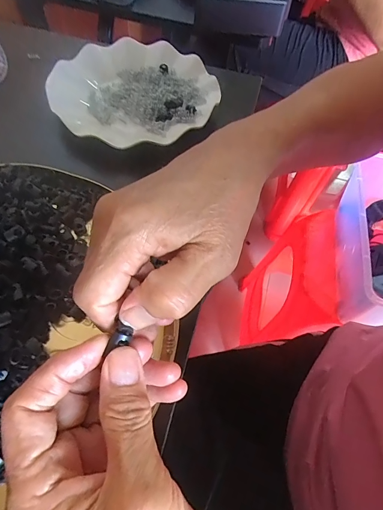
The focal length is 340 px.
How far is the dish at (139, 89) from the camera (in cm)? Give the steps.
Endpoints: (47, 101), (219, 85)
Physical size: about 20.1 cm
Size in the image = sqrt((219 - 47)^2 + (101 - 85)^2) = 173 px
Distance from the camera = focal length * physical size / size in the image = 340 * 20.1 / 173 = 39.5 cm
